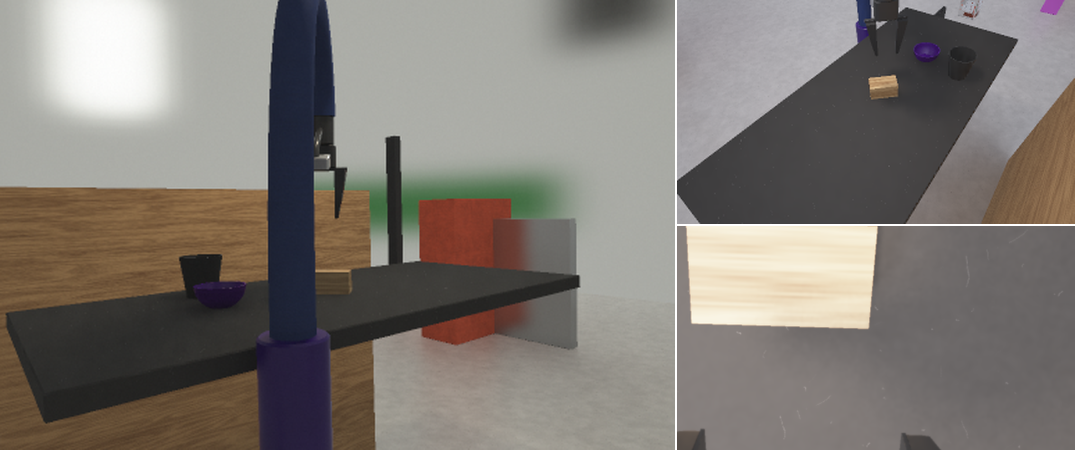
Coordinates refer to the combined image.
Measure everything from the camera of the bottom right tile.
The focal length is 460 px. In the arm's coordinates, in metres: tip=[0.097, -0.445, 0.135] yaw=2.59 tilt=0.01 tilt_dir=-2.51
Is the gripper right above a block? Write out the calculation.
Block: pixel (781, 266)
Spot straight below the gripper: (804, 296)
Gap right in the image ≈ -0.011 m
Gap up in the image ≈ 0.016 m
Image right, in the arm's axes = (cos(yaw), sin(yaw)) = (cos(2.59), sin(2.59)) = (-0.852, 0.524)
Image up, in the arm's axes = (-sin(yaw), cos(yaw)) = (-0.524, -0.852)
Move = gap right × image right + gap up × image up = -0.011 × (-0.852, 0.524) + 0.016 × (-0.524, -0.852) = (0.001, -0.019) m
Target = tip + move = (0.097, -0.445) + (0.001, -0.019) = (0.098, -0.464) m
Length of the move = √(0.001² + (-0.019)²) = 0.019 m
Lined up (within 0.02 m)? 0.019 < 0.02, so yes
